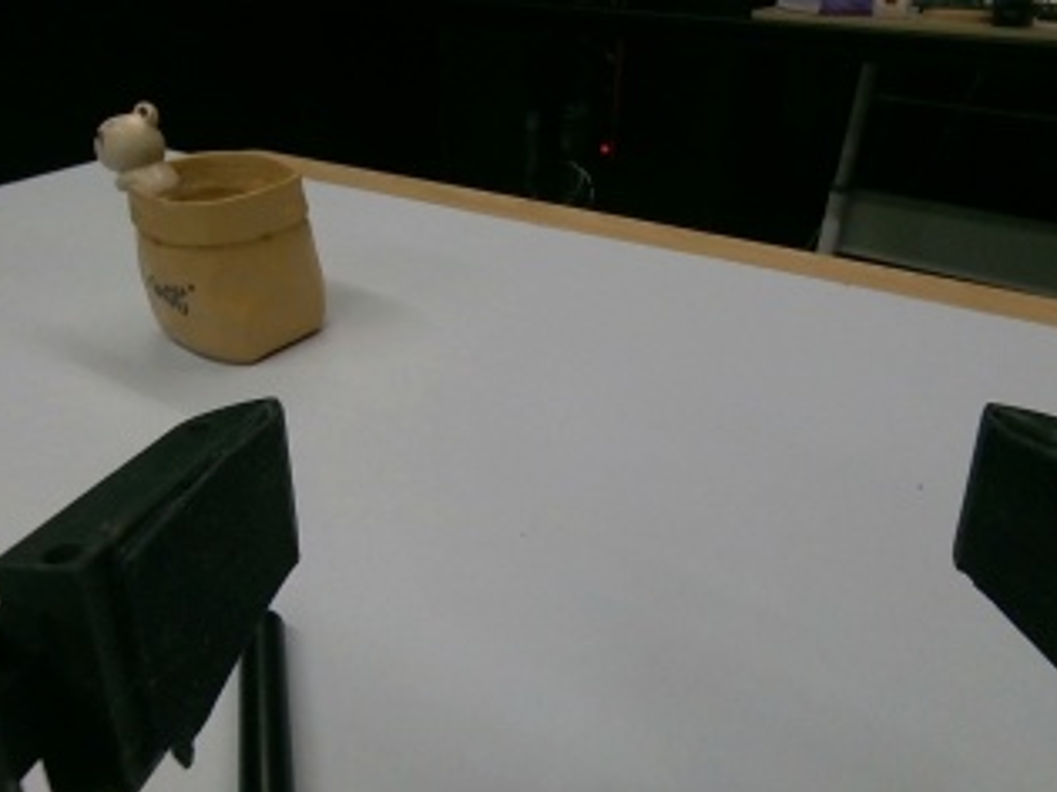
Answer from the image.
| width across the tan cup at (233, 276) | 7.6 cm |
